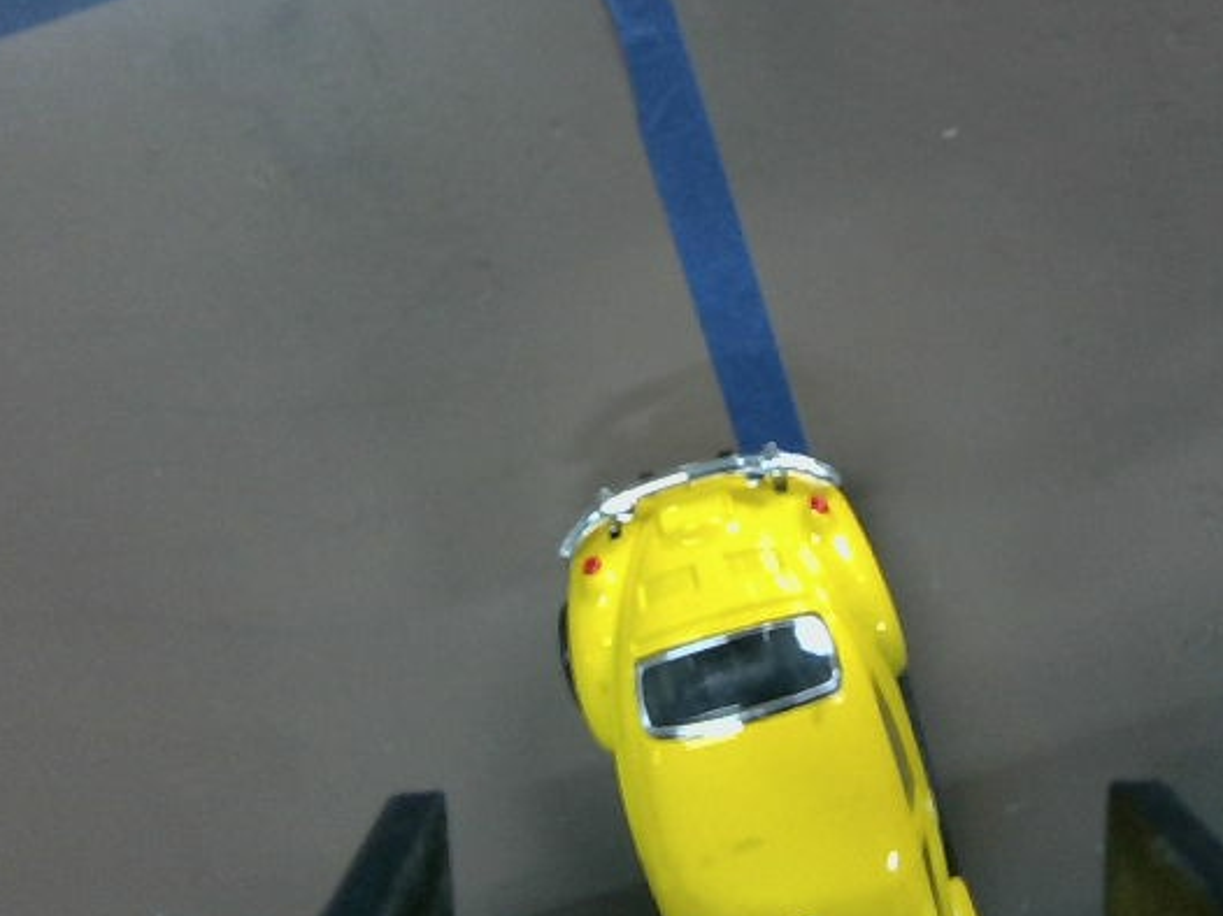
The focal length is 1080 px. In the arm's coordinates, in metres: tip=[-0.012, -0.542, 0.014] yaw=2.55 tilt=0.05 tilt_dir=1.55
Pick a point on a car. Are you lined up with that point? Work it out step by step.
Car: pixel (754, 770)
Where the gripper would land: (770, 810)
Error right in the image ≈ -0.004 m
Error up in the image ≈ 0.017 m
Image right, in the arm's axes = (cos(yaw), sin(yaw)) = (cos(2.55), sin(2.55)) = (-0.830, 0.558)
Image up, in the arm's axes = (-sin(yaw), cos(yaw)) = (-0.558, -0.830)
Move = error right * image right + error up * image up = -0.004 * (-0.830, 0.558) + 0.017 * (-0.558, -0.830) = (-0.006, -0.016) m
Goal = tip + move = (-0.012, -0.542) + (-0.006, -0.016) = (-0.018, -0.558) m
Distance to move = sqrt((-0.006)^2 + (-0.016)^2) = 0.017 m
Lined up (within 0.02 m)? 0.017 < 0.02, so yes
